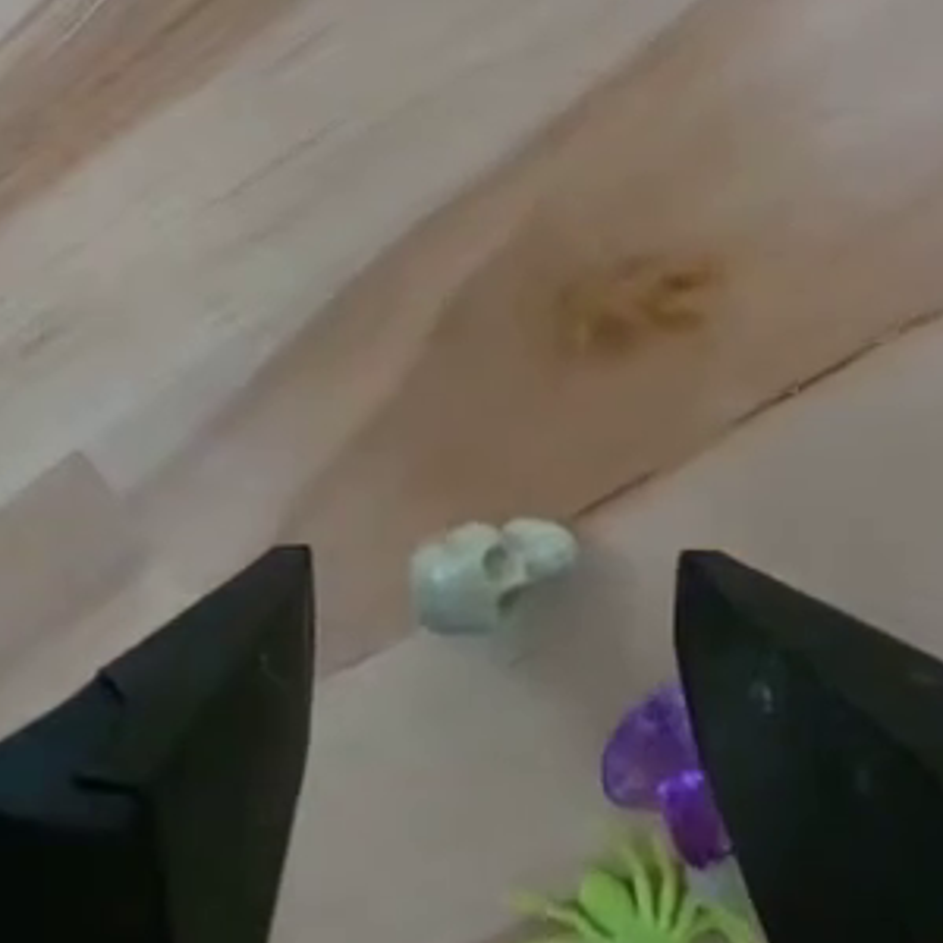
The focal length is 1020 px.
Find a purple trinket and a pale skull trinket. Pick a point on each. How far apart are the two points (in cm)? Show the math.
Purple trinket: at (658, 759), depth ≈ 12.6 cm
Pale skull trinket: at (491, 573), depth ≈ 12.2 cm
Gap in the image plane ≈ 3.2 cm
Depth gap = 12.6 − 12.2 = 0.4 cm
Distance = √(gap in the image plane² + depth gap²) = √(3.2² + 0.4²) = 3.2 cm
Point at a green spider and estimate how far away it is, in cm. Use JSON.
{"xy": [636, 922], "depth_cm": 13.4}
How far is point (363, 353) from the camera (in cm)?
12.0
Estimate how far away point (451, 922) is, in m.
0.143
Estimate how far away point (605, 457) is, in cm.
11.8
